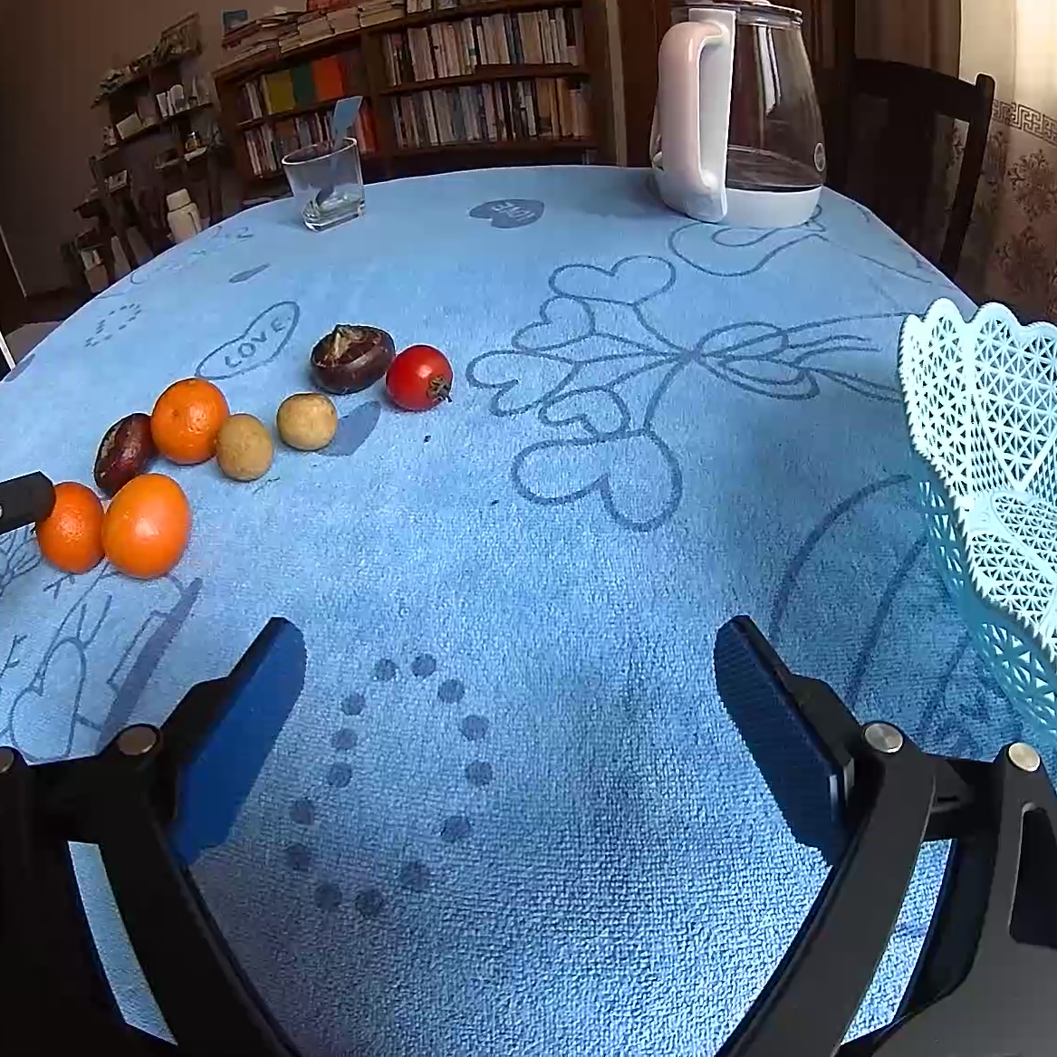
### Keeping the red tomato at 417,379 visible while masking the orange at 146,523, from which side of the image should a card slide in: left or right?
Left.

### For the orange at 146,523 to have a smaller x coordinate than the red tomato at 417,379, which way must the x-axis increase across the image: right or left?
Right.

